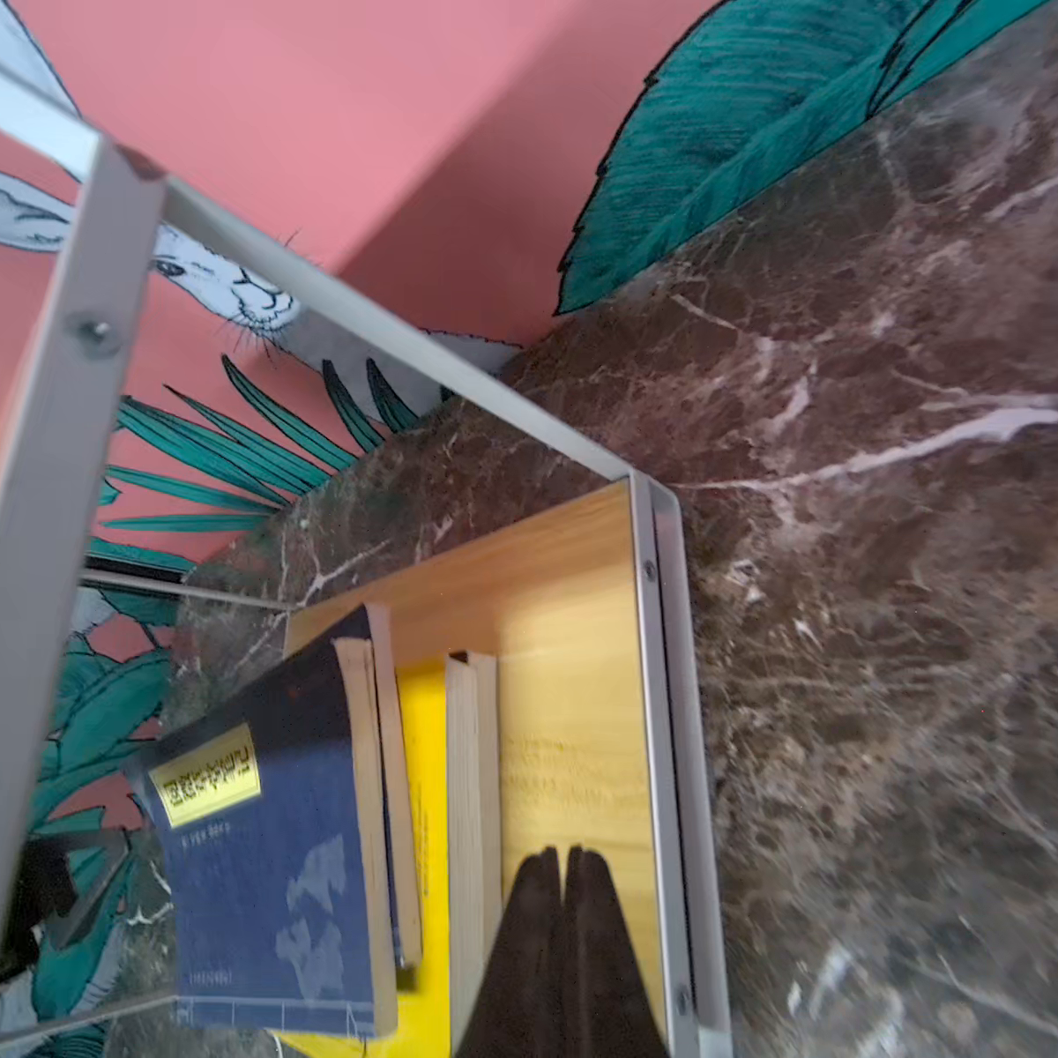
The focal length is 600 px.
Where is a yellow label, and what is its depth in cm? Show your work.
Position in the image: (207, 780)
Edge pixels: (197, 748), (223, 809)
Size in the image = √((223 − 197)² + (809 − 748)²) = 66 px
Physical size ≈ 3.0 cm
Depth = focal length × physical size ÷ size in the image = 600 × 3.0 ÷ 66 = 27.3 cm
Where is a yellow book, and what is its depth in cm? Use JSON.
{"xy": [425, 718], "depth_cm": 23.0}
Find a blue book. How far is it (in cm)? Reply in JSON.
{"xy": [260, 784], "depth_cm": 24.4}
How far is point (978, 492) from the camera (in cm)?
18.3
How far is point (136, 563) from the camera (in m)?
0.709
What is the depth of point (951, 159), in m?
0.209
